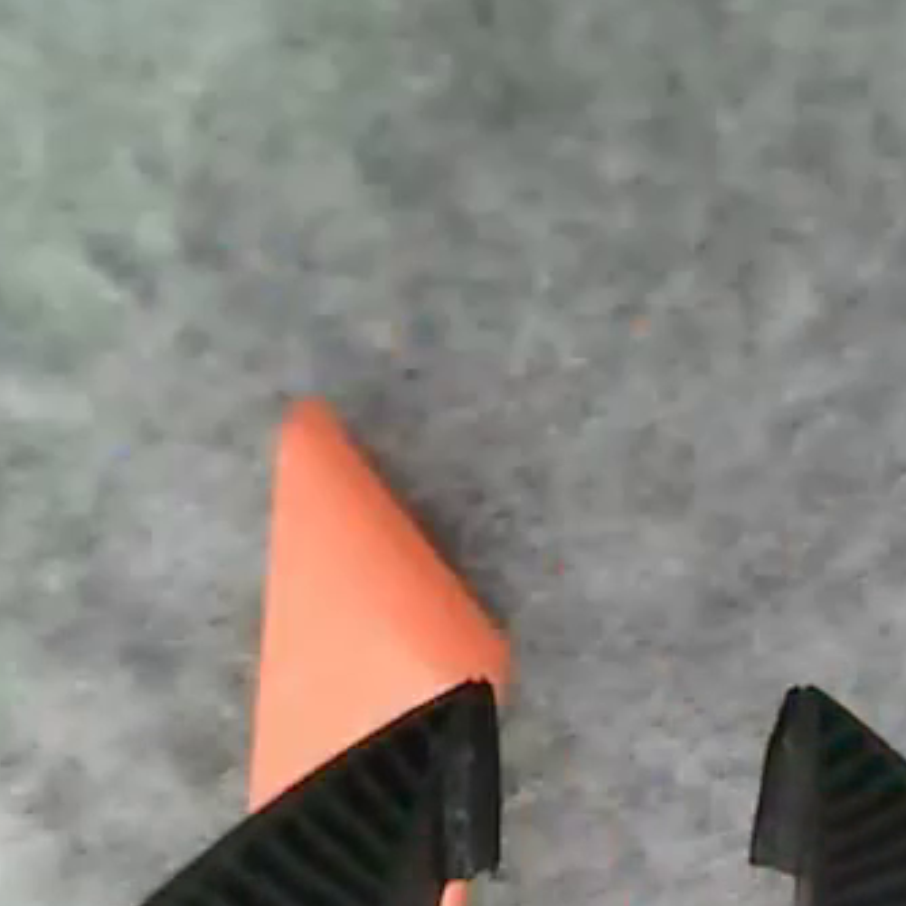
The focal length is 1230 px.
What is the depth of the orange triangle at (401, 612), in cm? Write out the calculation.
Real span ≈ 2.4 cm
Opposite edges: (266, 601), (490, 620)
Apparent span = √((490 - 266)² + (620 - 601)²) = 225 px
Distance = focal length × real span / apparent span = 1230 × 2.4 / 225 = 13.1 cm
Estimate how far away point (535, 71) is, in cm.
10.8
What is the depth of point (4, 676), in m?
0.140
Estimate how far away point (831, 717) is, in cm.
11.6
